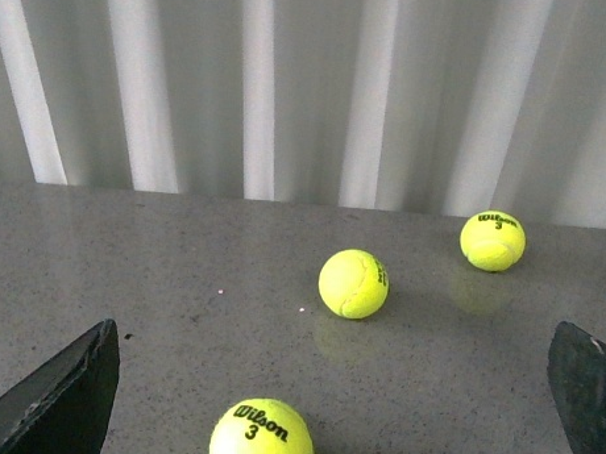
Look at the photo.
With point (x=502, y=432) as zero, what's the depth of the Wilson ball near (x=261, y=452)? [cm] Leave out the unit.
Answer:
-9
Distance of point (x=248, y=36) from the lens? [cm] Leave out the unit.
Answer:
61
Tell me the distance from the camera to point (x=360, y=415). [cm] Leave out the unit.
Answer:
42
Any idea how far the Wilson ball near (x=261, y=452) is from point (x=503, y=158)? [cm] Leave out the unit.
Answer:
49
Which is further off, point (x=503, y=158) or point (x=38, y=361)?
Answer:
point (x=503, y=158)
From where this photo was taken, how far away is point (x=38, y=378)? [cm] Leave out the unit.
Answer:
8
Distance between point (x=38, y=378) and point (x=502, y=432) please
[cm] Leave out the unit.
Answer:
41
